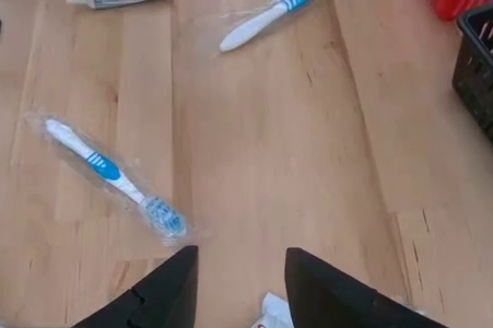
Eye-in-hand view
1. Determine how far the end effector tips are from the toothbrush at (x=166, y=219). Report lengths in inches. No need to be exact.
5 inches
